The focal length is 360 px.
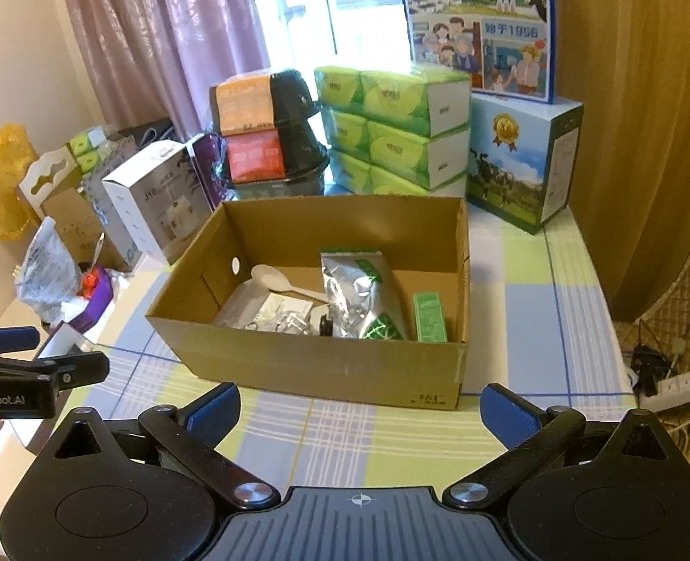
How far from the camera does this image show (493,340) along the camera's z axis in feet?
1.40

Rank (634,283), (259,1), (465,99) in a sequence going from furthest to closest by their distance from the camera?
(259,1), (634,283), (465,99)

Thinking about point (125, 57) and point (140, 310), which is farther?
point (125, 57)

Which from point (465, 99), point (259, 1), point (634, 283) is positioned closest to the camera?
point (465, 99)

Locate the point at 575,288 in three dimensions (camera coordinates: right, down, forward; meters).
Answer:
(0.329, 0.008, 0.454)

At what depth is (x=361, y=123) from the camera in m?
0.55

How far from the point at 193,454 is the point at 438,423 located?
34.9 cm

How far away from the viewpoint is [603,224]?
68.4 centimetres

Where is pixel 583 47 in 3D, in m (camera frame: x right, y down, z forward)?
(0.405, -0.411, 0.444)

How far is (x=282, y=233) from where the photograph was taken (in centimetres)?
52.5

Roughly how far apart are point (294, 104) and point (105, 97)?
5.242 ft

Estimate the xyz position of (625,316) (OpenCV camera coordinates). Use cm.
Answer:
(82.0, 9.5, 84.8)

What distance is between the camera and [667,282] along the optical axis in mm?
709

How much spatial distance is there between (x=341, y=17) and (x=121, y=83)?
1.10 meters

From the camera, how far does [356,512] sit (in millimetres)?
51

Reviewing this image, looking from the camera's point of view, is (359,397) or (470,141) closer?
(359,397)

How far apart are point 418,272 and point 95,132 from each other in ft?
4.55

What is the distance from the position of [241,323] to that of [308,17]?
1342 millimetres

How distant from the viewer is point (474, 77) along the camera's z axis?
0.47 meters

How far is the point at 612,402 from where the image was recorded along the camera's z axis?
330 millimetres

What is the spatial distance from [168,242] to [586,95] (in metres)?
0.81

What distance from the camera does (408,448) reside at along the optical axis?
1.159 feet

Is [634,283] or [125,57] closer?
[634,283]
